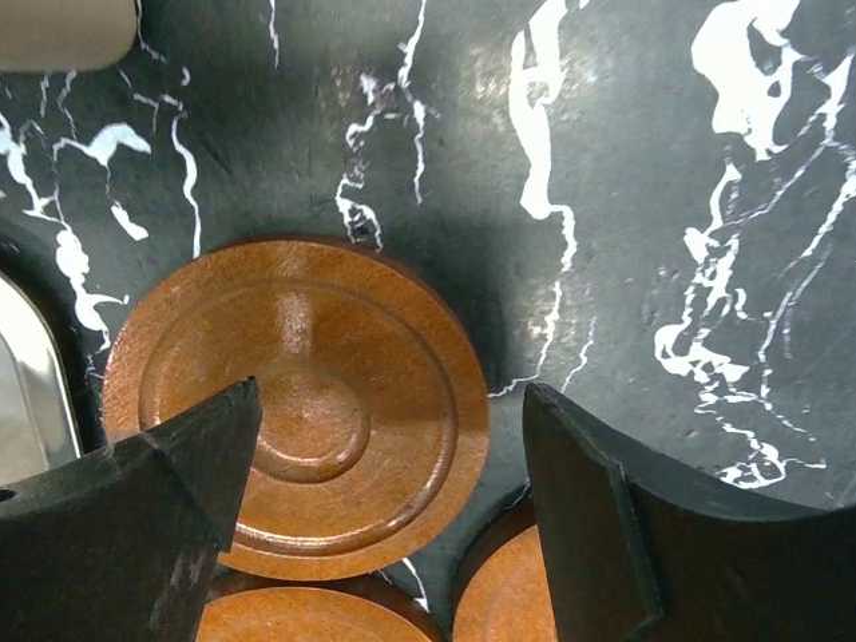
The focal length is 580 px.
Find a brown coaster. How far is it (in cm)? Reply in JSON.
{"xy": [292, 310], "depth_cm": 15.7}
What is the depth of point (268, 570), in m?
0.182
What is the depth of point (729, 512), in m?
0.063
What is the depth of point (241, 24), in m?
0.138
